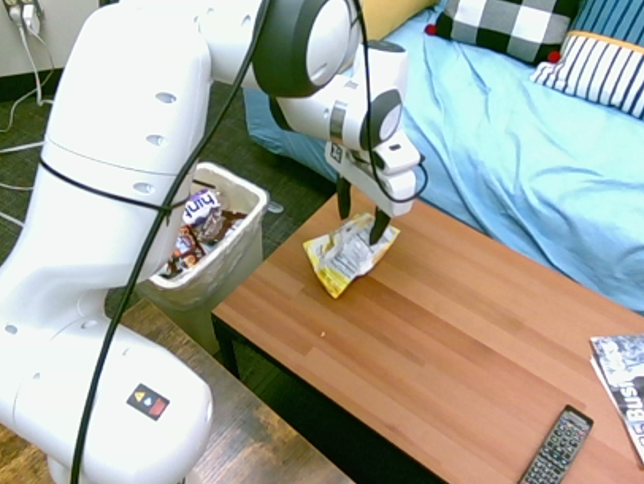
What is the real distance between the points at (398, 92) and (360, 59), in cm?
7.3
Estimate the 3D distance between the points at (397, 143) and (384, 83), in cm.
12.6
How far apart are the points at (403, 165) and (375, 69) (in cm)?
15.8
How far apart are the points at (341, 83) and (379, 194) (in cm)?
21.2
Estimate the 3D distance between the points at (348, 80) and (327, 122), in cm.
6.9
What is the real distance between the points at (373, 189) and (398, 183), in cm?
6.5
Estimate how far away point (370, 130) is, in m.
0.836
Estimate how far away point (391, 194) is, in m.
0.952
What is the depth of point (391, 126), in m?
0.869
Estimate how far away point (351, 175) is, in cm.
104.6
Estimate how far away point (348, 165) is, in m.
1.046
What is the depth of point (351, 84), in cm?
85.0
